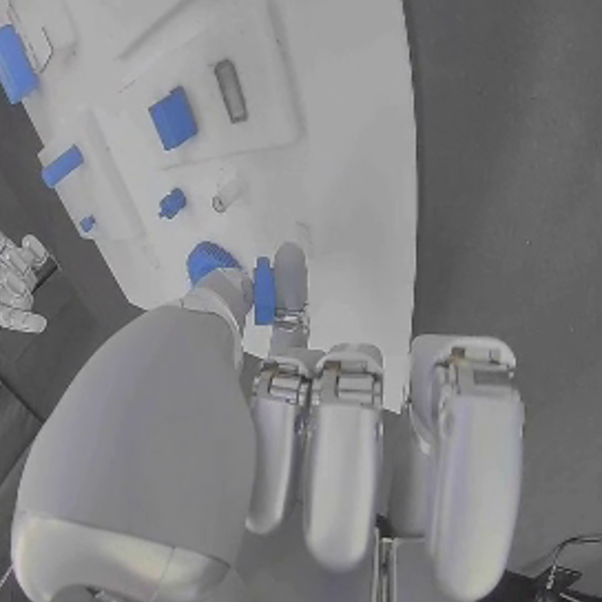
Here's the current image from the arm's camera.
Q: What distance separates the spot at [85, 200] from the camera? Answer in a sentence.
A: The spot at [85, 200] appears at a camera distance of 9.8 inches.
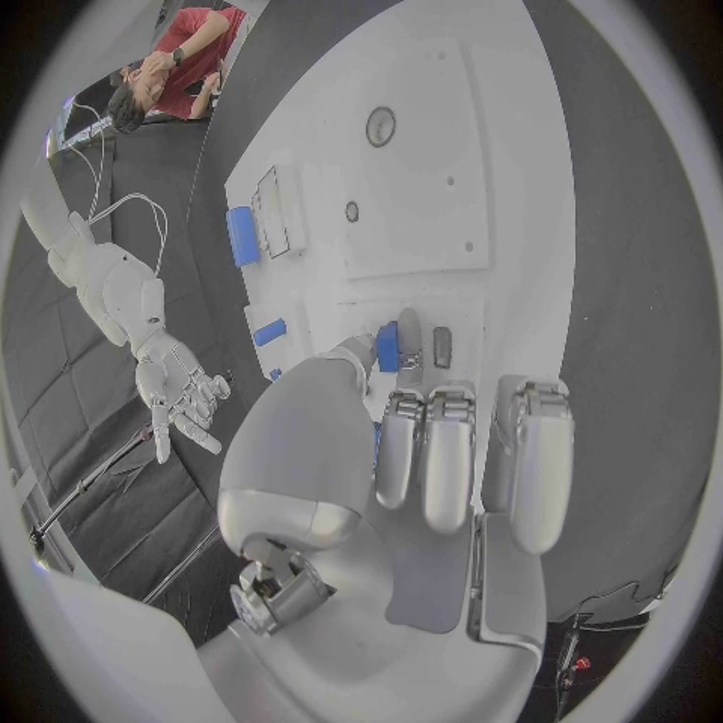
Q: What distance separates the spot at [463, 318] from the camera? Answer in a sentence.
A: The spot at [463, 318] appears at a camera distance of 4.6 inches.
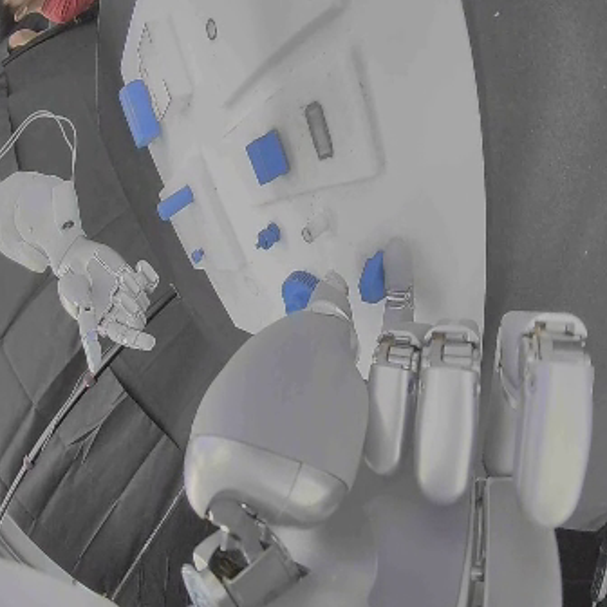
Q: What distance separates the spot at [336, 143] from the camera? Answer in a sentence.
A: The spot at [336, 143] appears at a camera distance of 4.6 inches.
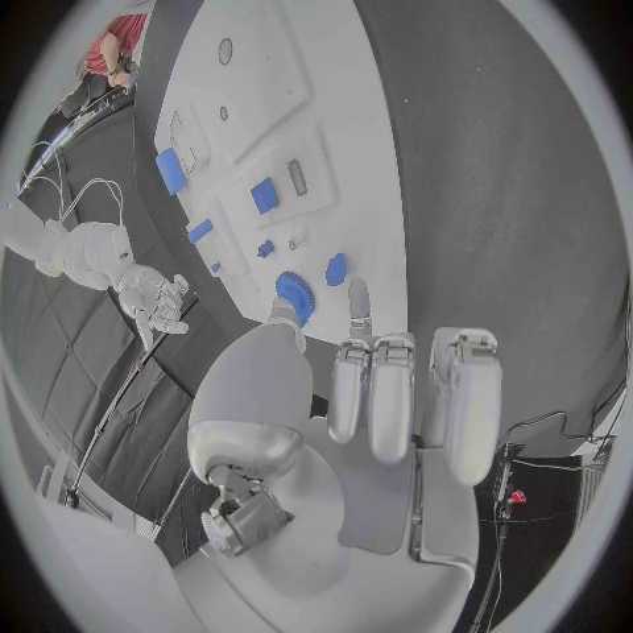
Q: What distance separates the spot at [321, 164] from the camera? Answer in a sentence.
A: The spot at [321, 164] appears at a camera distance of 4.6 inches.
